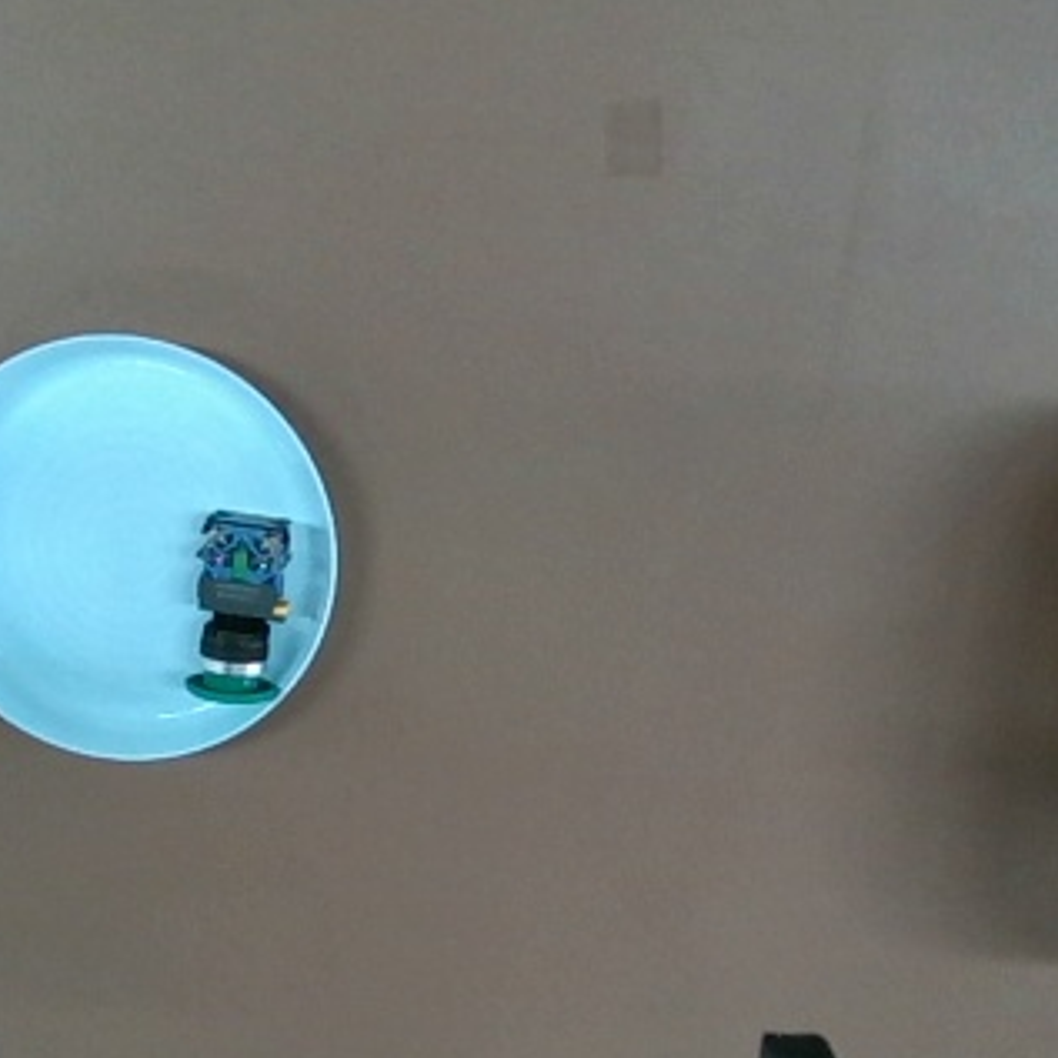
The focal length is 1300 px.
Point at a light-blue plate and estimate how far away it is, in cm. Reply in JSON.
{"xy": [68, 488], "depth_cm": 56.0}
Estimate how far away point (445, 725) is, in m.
0.579
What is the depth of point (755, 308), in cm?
53.6
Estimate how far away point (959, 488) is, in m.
0.549
